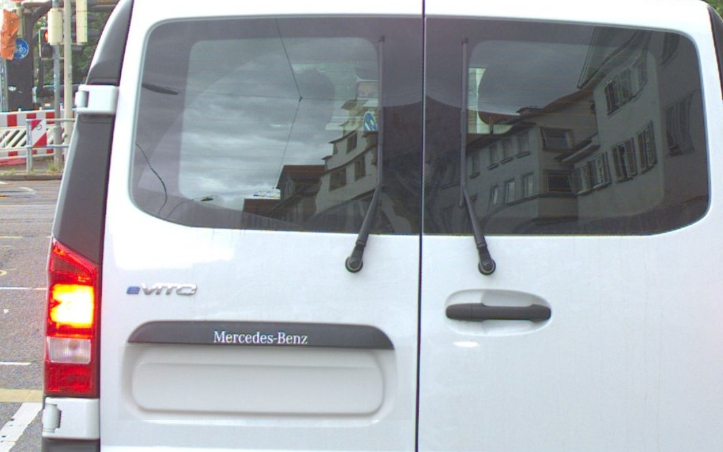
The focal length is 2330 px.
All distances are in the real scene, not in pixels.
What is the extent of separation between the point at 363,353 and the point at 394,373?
0.31 ft

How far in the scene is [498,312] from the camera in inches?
214

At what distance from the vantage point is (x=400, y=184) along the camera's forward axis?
550cm

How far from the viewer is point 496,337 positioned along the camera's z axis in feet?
17.7

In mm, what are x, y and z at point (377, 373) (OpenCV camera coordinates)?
(38, 346, 5495)

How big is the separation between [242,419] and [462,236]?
2.19 feet

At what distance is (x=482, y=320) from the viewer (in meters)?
5.42

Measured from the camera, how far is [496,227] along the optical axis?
542 centimetres

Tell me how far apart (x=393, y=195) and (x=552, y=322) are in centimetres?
48

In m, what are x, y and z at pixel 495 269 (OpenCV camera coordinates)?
(0.31, 0.10, 5.36)

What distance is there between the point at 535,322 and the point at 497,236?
220mm

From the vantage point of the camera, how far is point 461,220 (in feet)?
17.9

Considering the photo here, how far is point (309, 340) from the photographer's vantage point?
546 cm

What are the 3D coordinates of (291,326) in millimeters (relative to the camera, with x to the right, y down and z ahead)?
(-164, 235, 5469)

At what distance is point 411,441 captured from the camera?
5476 mm

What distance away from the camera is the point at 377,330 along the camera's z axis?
17.9 ft

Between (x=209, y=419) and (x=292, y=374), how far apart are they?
0.22 meters

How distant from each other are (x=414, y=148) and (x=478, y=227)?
0.24 meters
